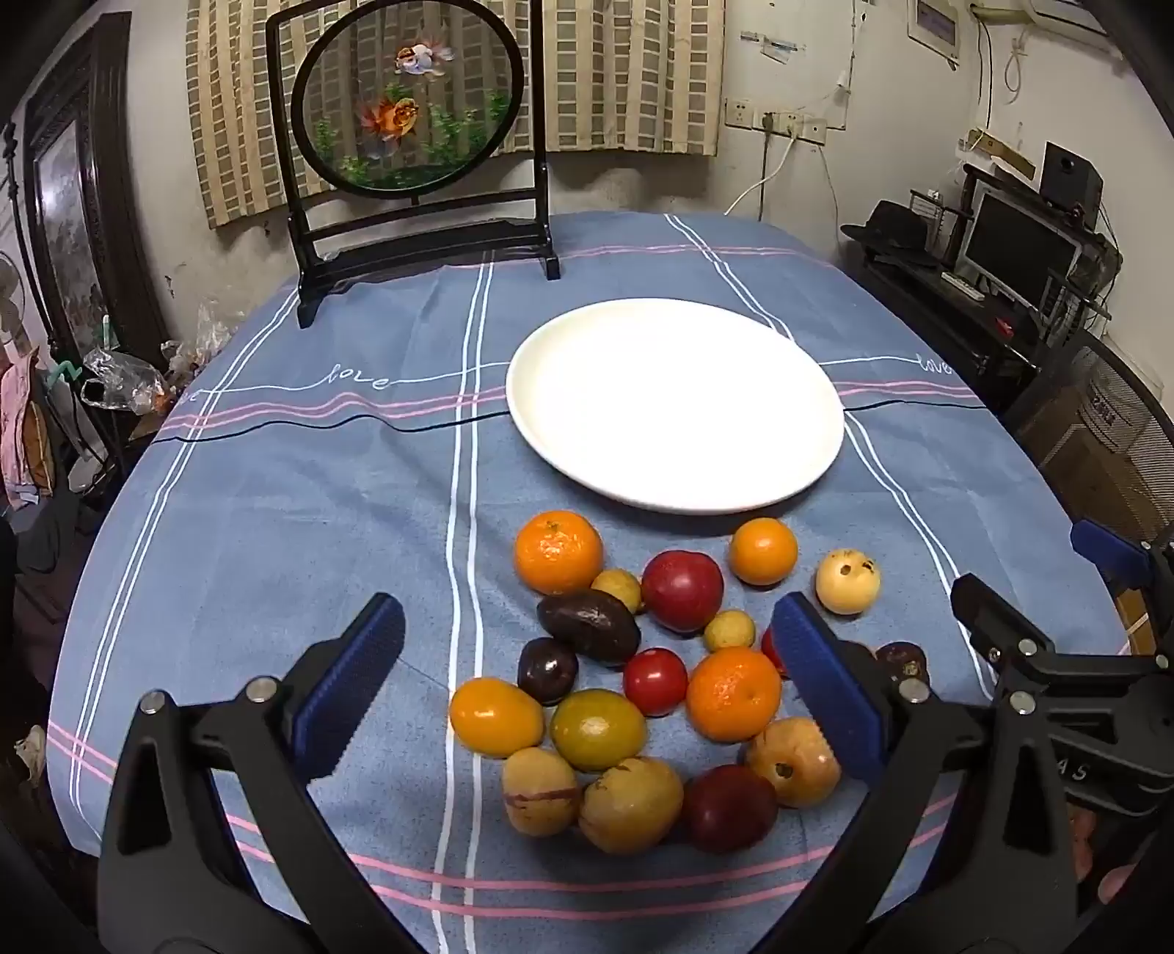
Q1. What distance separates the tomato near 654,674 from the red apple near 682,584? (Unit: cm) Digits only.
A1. 4.5

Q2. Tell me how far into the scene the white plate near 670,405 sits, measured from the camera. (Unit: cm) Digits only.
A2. 34.5

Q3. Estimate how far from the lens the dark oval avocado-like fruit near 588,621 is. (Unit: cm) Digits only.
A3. 18.9

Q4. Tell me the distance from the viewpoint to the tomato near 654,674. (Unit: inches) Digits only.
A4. 7.2

